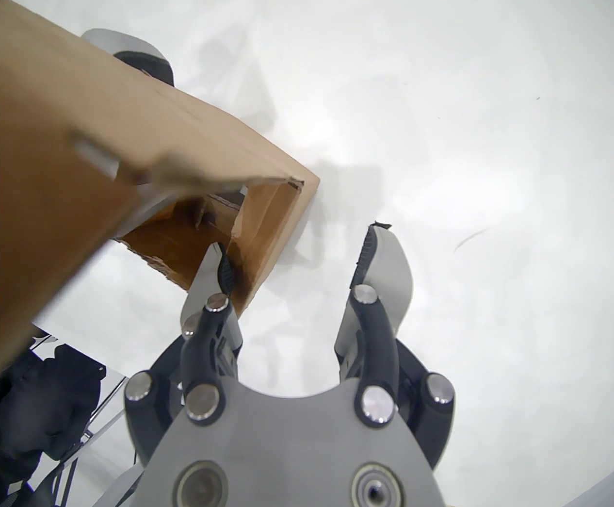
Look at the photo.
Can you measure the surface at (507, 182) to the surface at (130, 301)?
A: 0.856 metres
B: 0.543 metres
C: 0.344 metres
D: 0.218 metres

C

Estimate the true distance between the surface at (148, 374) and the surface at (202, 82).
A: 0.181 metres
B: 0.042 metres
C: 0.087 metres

A

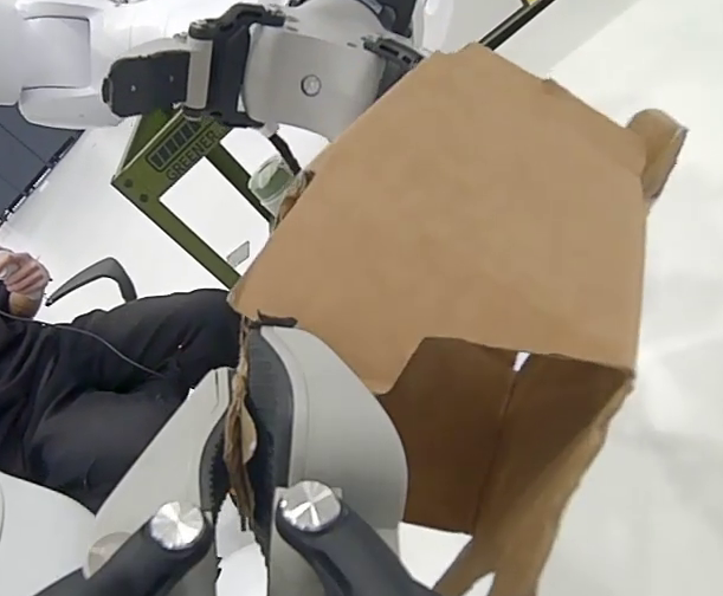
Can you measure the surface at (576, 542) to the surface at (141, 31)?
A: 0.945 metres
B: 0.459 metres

B

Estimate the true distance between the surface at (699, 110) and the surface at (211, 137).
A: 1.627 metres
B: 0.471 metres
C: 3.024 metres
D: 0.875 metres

B

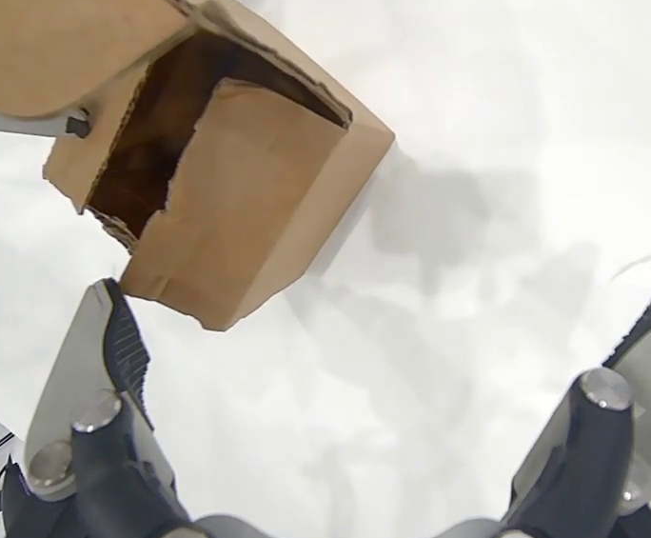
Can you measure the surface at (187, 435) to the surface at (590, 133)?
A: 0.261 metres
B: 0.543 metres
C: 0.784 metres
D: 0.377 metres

A

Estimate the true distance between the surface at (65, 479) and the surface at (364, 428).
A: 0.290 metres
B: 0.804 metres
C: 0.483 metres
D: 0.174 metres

D

